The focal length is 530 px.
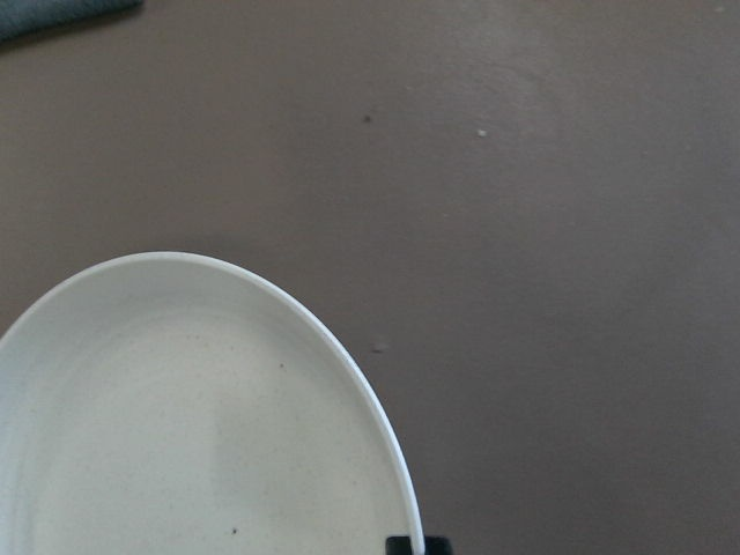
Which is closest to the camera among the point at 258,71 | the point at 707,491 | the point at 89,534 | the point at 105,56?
the point at 707,491

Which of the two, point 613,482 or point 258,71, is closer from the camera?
point 613,482

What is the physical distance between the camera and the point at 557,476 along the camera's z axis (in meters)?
0.18

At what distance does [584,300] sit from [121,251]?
0.20m

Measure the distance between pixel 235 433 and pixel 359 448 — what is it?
0.152 feet

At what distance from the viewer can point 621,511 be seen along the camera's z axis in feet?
0.58

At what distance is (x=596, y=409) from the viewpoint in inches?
7.23

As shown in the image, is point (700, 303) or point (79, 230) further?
point (79, 230)

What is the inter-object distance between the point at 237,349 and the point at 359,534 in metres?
0.08

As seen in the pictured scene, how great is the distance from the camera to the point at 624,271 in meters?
0.19

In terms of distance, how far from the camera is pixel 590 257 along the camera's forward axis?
7.63 inches

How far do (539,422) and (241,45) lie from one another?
20.8 centimetres

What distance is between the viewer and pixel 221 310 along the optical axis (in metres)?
0.20

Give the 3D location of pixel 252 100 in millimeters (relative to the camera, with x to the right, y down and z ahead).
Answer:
(-54, -79, 241)

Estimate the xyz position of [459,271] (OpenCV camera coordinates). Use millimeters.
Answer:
(34, -2, 204)

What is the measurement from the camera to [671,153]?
0.19m

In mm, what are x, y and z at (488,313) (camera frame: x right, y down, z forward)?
(43, 14, 198)

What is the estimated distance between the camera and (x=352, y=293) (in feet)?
0.70

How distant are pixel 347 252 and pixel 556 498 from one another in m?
0.12

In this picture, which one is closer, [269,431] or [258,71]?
[269,431]

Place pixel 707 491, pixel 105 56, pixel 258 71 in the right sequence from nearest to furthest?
pixel 707 491 < pixel 258 71 < pixel 105 56

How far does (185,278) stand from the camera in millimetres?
197

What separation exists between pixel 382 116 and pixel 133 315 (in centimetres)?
12.7
